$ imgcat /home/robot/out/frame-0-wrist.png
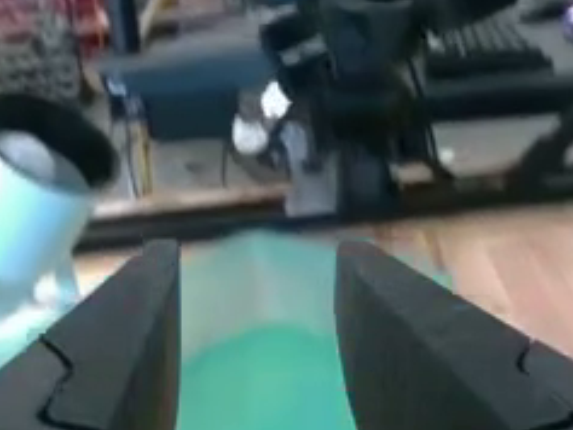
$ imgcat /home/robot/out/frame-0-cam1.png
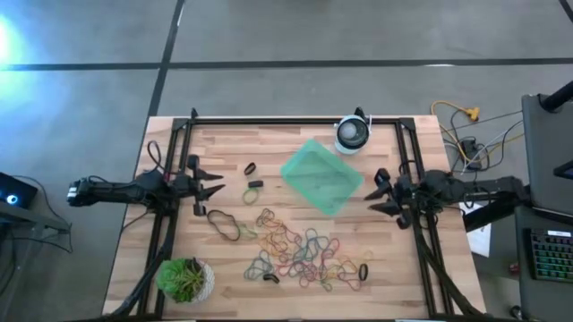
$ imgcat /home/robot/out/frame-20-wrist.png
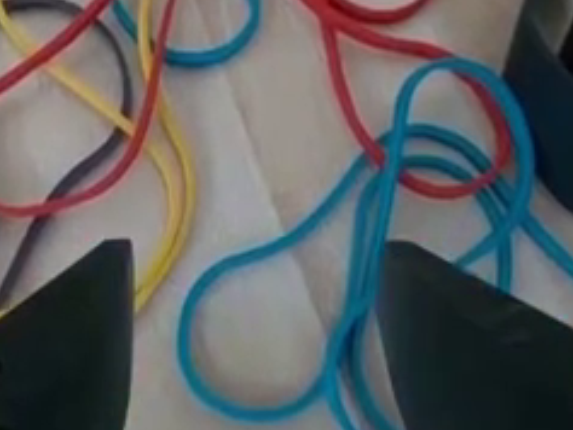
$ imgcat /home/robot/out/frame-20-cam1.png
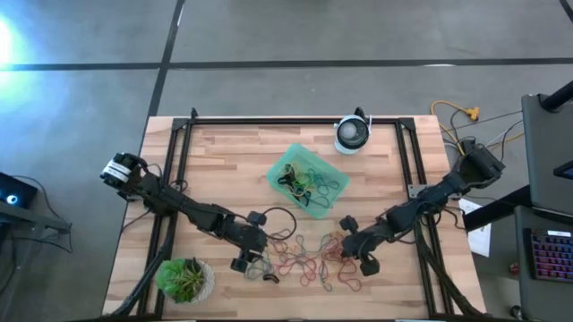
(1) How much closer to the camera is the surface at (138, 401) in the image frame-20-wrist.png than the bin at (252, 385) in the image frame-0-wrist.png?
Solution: 26.7 centimetres
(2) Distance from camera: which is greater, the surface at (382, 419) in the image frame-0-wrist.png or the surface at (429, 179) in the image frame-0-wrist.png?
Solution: The surface at (429, 179) in the image frame-0-wrist.png
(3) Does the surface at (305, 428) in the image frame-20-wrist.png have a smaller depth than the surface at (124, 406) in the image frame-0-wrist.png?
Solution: No
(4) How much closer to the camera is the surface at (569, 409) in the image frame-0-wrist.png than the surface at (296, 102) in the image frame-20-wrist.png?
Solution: 9.5 centimetres
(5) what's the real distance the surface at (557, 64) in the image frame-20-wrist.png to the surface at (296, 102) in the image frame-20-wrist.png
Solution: 5.0 centimetres
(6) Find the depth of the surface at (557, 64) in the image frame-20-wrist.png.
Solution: 15.1 centimetres
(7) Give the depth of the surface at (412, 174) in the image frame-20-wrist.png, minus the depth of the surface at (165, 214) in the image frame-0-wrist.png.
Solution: -48.2 centimetres
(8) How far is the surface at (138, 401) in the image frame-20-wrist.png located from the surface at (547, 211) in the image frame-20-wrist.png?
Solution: 8.9 centimetres
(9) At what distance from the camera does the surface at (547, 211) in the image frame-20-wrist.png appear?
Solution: 16.5 centimetres
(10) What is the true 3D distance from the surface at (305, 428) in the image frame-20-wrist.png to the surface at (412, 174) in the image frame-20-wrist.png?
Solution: 5.3 centimetres
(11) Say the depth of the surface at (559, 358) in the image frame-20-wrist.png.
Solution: 7.6 centimetres
